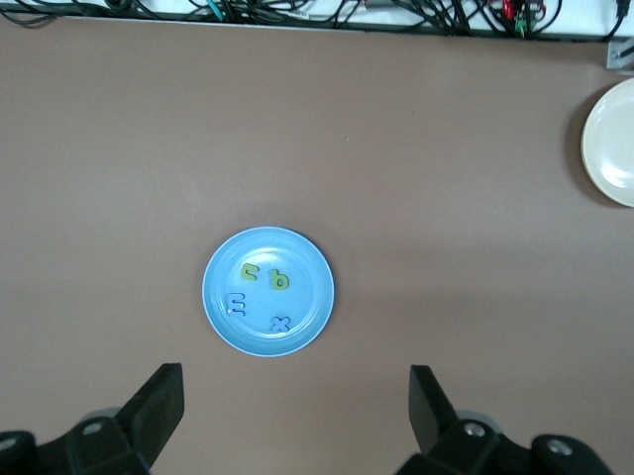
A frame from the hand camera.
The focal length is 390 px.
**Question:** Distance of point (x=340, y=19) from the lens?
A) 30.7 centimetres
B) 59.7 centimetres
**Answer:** B) 59.7 centimetres

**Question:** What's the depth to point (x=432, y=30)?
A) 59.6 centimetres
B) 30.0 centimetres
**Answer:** A) 59.6 centimetres

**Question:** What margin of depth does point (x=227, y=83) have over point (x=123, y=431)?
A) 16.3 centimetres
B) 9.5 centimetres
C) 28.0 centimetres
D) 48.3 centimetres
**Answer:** D) 48.3 centimetres

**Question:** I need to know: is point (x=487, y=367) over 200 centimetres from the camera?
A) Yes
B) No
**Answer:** B) No

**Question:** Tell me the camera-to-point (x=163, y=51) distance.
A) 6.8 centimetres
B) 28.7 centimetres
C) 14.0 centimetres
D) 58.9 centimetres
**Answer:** D) 58.9 centimetres

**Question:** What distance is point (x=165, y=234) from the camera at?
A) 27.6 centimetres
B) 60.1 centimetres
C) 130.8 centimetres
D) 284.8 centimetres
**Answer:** B) 60.1 centimetres

